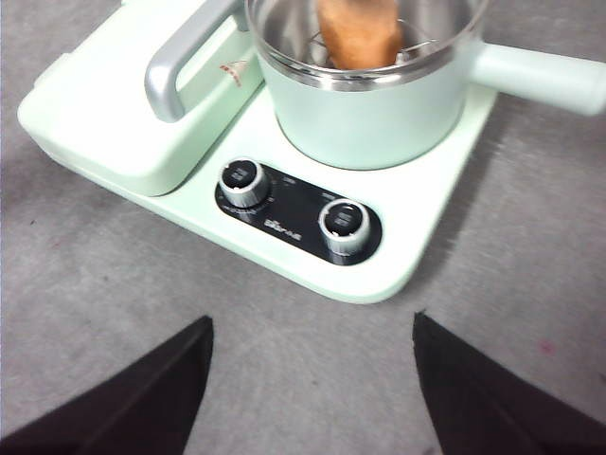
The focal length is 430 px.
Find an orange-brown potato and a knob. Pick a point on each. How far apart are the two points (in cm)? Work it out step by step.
Orange-brown potato: pixel (361, 30), depth ≈ 28.3 cm
Knob: pixel (242, 179), depth ≈ 30.8 cm
Offset across the image ≈ 12.6 cm
Depth offset = 30.8 − 28.3 = 2.5 cm
Total distance = √(offset across the image² + depth offset²) = √(12.6² + 2.5²) = 12.8 cm
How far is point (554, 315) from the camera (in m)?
0.305
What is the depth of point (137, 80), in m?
0.353
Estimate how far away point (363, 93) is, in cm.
25.4
